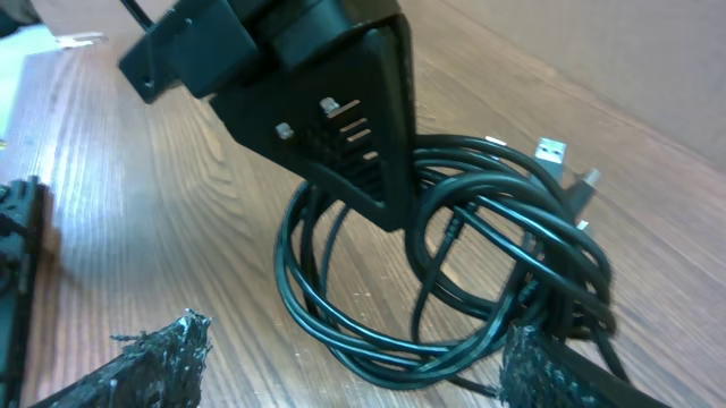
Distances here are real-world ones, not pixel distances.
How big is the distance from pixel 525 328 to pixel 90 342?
14.36 inches

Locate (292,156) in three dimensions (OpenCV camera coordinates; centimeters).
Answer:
(-2.5, -1.7, 13.8)

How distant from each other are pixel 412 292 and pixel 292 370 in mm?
123

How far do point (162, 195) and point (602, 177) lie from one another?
51.9cm

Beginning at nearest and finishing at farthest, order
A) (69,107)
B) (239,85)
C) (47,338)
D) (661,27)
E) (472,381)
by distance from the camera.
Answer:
(239,85)
(472,381)
(47,338)
(661,27)
(69,107)

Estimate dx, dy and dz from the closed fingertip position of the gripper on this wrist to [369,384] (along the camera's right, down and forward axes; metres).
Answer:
(0.007, 0.109, 0.193)

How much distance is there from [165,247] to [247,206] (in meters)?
0.093

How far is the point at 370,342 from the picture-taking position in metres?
0.158

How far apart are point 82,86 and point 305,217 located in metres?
0.625

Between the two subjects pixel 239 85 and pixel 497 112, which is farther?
pixel 497 112

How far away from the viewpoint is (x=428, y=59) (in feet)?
2.057

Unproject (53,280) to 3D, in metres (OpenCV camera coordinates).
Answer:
(-0.297, 0.076, 0.354)

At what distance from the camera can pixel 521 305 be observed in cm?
14.1

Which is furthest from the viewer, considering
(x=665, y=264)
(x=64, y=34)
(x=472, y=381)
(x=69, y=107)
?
(x=64, y=34)

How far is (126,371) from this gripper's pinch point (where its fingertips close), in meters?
0.051

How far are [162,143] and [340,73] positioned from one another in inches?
18.02

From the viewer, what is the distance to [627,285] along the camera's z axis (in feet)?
1.121

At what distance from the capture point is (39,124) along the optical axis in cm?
52.2

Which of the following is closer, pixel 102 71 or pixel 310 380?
pixel 310 380

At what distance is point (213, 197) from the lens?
0.423m

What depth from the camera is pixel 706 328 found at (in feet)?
1.031

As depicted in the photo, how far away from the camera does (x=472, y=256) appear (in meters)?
0.365

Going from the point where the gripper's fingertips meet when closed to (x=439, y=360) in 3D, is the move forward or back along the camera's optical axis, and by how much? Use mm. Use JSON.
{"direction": "forward", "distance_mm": 54}

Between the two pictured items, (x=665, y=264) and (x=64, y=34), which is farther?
(x=64, y=34)

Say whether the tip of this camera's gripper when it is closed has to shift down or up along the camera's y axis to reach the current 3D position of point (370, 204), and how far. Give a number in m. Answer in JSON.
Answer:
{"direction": "up", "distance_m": 0.034}

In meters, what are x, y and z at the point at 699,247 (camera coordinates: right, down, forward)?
(0.343, 0.046, 0.369)

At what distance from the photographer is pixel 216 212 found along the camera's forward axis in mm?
408
